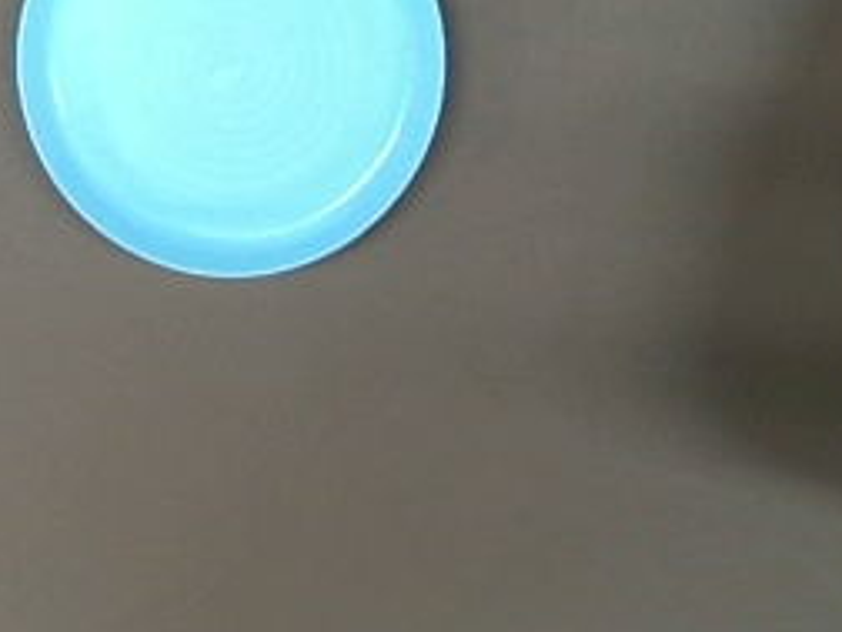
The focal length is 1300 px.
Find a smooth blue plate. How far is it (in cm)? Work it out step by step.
Pixel: (232, 65)
Edge pixels: (18, 61), (446, 61)
Size in pixels = 446 - 18 = 428 px
True size ≈ 18.6 cm
Depth = focal length · true size / size in pixels = 1300 · 18.6 / 428 = 56.5 cm
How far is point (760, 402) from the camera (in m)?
0.59
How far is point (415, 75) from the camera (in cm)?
56.0
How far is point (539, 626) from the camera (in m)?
0.62
